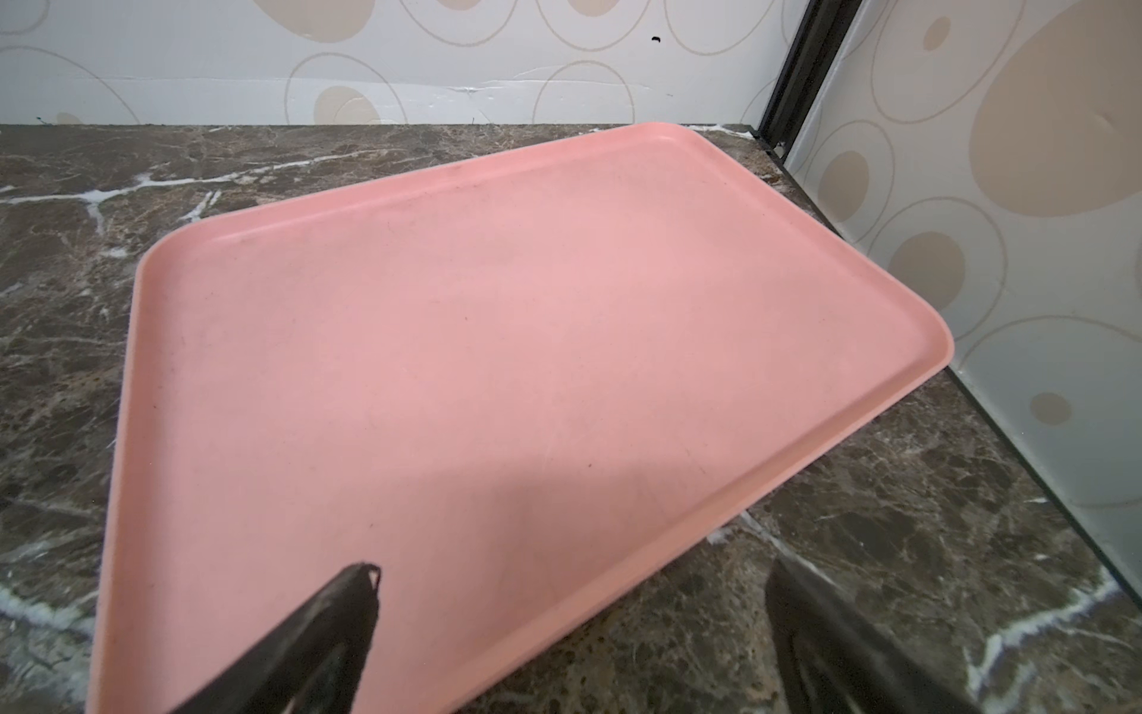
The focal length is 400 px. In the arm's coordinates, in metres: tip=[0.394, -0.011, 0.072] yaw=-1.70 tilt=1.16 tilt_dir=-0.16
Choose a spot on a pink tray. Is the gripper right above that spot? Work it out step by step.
Pink tray: pixel (485, 373)
Where the gripper would land: (557, 622)
Offset right in the image ≈ -0.037 m
Offset up in the image ≈ 0.099 m
Image right, in the arm's axes = (cos(yaw), sin(yaw)) = (cos(-1.70), sin(-1.70)) = (-0.129, -0.992)
Image up, in the arm's axes = (-sin(yaw), cos(yaw)) = (0.992, -0.129)
Move = offset right × image right + offset up × image up = -0.037 × (-0.129, -0.992) + 0.099 × (0.992, -0.129) = (0.103, 0.024) m
Goal = tip + move = (0.394, -0.011) + (0.103, 0.024) = (0.497, 0.013) m
Length of the move = √(0.103² + 0.024²) = 0.106 m
Lined up (within 0.02 m)? 0.106 ≥ 0.02, so no
